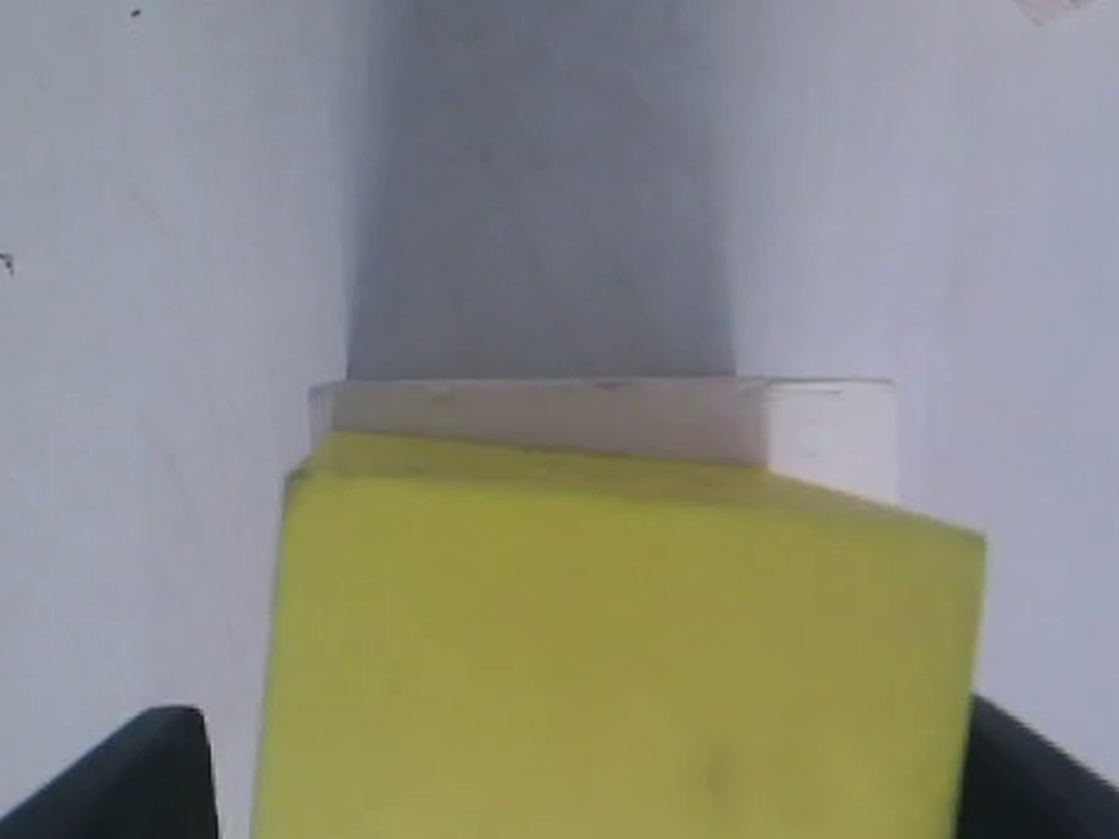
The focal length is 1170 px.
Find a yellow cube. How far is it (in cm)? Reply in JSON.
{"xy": [612, 731], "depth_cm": 9.8}
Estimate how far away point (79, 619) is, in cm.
23.1
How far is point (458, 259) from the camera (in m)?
0.236
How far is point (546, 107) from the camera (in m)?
0.236
